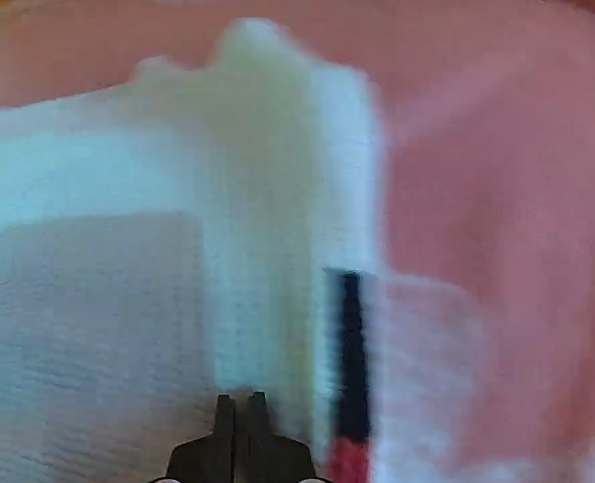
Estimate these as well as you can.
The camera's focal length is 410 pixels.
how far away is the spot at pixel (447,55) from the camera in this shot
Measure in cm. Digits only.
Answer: 28.6
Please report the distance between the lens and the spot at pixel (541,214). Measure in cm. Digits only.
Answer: 20.0
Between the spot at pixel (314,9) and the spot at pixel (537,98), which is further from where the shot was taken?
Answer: spot at pixel (314,9)
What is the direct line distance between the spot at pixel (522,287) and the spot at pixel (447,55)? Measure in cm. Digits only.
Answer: 20.1
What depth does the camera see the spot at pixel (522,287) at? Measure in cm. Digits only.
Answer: 17.1
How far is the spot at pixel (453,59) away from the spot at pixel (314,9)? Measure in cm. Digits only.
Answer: 12.2
